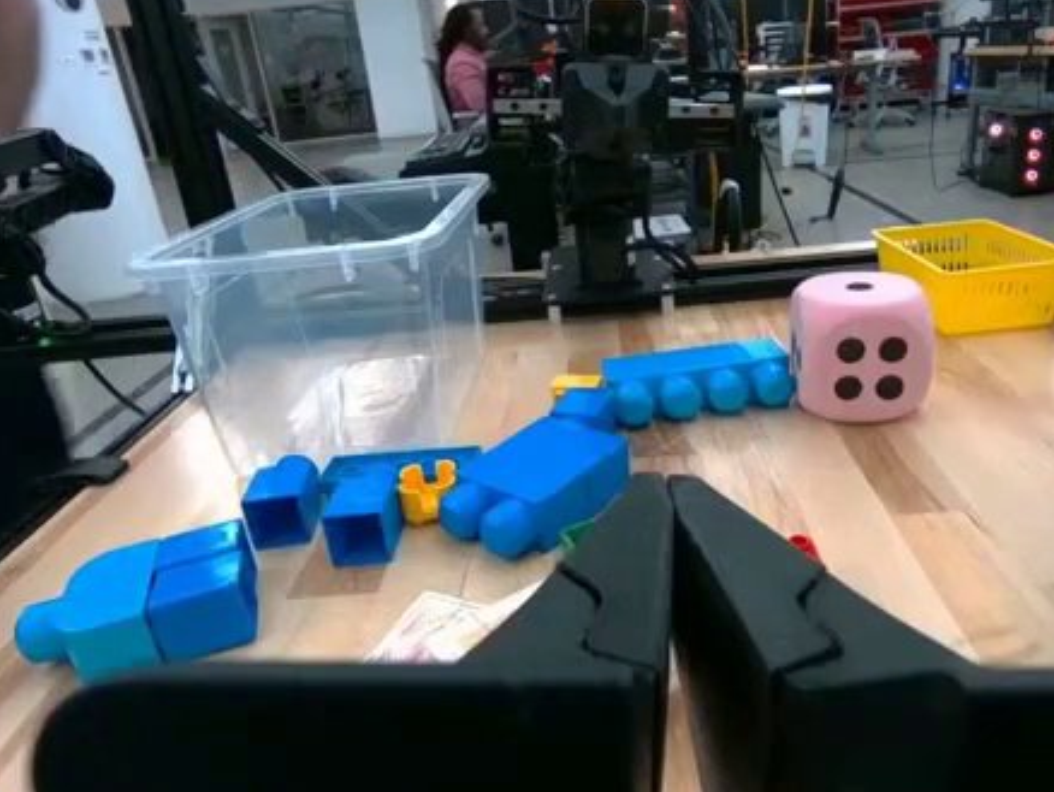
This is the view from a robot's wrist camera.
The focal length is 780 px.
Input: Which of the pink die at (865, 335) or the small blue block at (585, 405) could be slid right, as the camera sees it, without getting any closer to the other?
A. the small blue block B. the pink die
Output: B
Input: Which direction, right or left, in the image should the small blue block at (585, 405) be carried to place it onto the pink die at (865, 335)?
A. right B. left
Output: A
